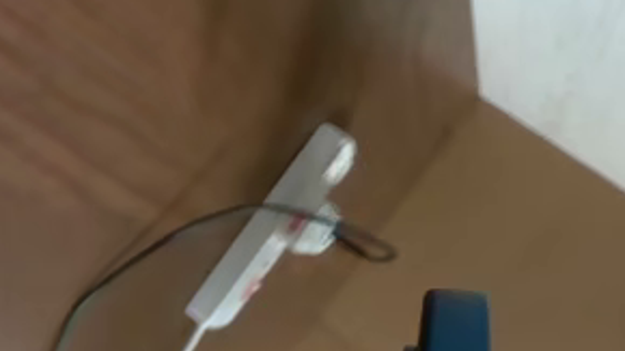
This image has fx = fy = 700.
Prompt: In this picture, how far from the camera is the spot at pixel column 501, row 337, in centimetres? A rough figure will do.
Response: around 94 centimetres

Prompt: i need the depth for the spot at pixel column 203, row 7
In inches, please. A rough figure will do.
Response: around 16 inches

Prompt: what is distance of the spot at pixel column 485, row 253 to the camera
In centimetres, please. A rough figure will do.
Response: around 98 centimetres

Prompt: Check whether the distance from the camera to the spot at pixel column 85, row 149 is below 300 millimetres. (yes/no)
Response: no

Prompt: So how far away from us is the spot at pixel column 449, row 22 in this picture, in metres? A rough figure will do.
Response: around 0.74 metres

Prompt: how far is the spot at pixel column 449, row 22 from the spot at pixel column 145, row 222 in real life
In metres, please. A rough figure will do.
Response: around 0.41 metres

